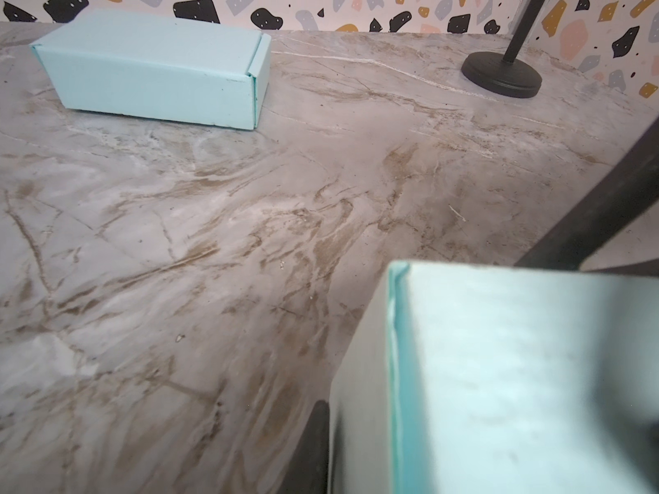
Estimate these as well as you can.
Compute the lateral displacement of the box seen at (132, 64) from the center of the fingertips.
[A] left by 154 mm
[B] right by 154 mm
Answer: A
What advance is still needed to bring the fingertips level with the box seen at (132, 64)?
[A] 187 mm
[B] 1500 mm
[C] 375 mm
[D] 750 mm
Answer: A
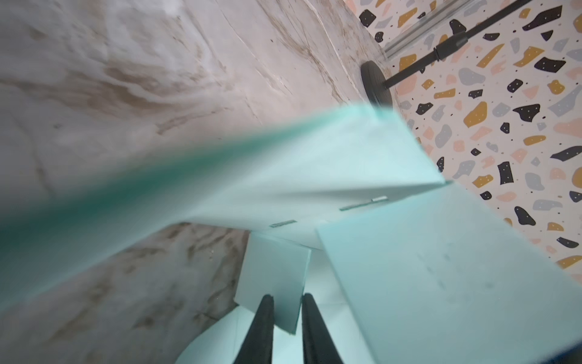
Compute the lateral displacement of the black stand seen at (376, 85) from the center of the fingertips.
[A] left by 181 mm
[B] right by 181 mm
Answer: B
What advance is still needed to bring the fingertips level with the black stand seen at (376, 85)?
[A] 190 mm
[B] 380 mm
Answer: B
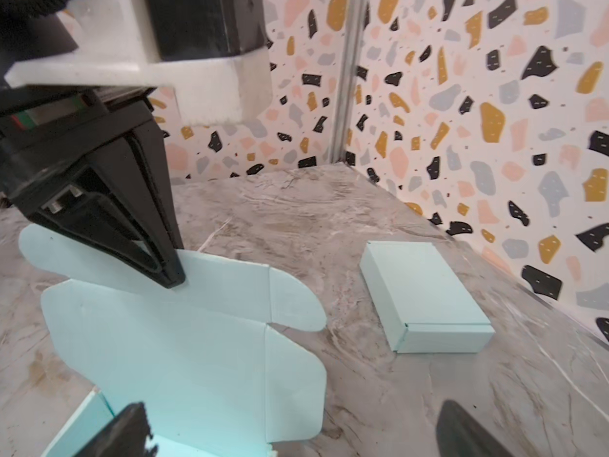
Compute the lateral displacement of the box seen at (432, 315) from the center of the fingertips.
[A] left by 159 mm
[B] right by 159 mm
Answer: B
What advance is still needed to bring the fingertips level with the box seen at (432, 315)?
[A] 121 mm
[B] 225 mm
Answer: B
